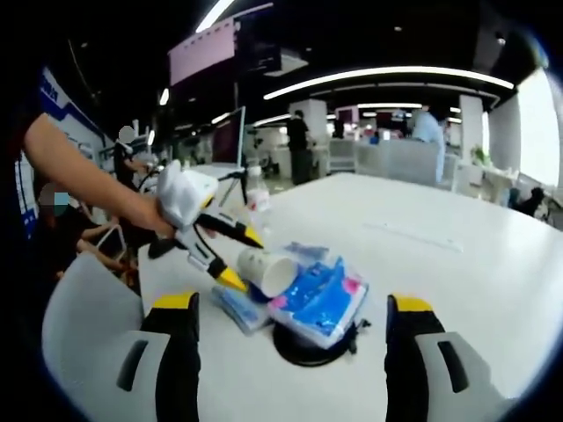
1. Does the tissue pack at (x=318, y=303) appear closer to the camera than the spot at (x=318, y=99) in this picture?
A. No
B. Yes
B
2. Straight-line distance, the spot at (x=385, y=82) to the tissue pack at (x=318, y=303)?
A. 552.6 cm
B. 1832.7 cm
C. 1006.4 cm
A
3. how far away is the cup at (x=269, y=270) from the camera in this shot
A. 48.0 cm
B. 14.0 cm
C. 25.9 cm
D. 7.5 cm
C
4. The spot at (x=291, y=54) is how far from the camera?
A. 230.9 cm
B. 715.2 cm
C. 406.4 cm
A
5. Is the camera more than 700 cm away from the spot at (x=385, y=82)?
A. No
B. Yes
A
